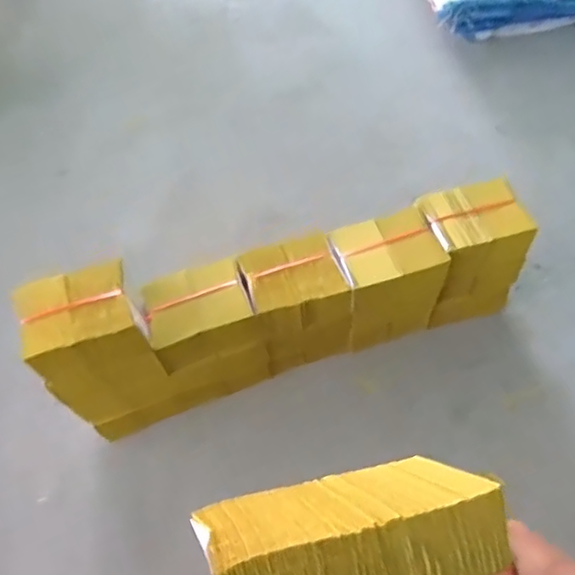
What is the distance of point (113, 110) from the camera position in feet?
6.060

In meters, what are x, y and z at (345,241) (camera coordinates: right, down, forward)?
(0.122, -0.097, 1.186)

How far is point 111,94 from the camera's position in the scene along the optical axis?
6.074ft

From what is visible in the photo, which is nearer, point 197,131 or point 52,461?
point 52,461

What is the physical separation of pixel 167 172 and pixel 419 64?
36.82 inches

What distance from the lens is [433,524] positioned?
1.261ft

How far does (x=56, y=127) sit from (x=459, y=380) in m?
1.462

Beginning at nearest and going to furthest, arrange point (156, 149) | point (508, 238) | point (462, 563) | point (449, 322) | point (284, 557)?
point (284, 557) < point (462, 563) < point (508, 238) < point (449, 322) < point (156, 149)

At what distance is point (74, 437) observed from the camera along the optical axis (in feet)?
4.278

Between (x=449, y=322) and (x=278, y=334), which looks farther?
(x=449, y=322)

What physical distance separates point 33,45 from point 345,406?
65.88 inches

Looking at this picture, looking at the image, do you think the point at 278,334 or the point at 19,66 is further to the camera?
the point at 19,66

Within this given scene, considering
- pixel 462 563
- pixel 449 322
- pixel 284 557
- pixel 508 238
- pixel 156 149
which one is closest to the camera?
pixel 284 557

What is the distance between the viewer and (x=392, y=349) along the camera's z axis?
1.390 metres

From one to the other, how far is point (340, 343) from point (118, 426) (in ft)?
1.786

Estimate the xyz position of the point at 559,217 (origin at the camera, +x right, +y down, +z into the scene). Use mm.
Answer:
(909, -235, 1859)

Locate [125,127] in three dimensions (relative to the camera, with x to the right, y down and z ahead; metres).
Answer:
(-0.523, -0.515, 1.841)

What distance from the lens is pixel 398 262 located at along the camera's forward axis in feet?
3.839

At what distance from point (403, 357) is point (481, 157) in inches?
35.60

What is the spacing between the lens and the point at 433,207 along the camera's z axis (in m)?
1.213

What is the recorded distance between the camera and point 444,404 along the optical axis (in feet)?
4.586

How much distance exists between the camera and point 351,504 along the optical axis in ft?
1.343

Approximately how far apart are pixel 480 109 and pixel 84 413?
1575 mm
